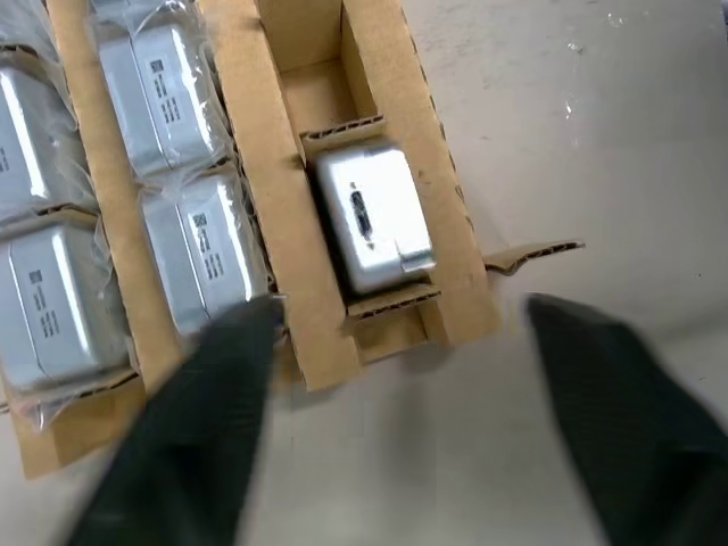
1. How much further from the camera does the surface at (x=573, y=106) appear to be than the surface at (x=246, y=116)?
~1.9 inches
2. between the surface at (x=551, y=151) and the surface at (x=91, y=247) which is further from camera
the surface at (x=551, y=151)
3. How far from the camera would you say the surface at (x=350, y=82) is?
~6.1 inches
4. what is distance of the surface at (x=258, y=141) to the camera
~4.8 inches
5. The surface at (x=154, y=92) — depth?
~4.5 inches
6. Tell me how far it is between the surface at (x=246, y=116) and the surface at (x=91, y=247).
~2.1 inches
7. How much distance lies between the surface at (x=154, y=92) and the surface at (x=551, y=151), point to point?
~5.4 inches
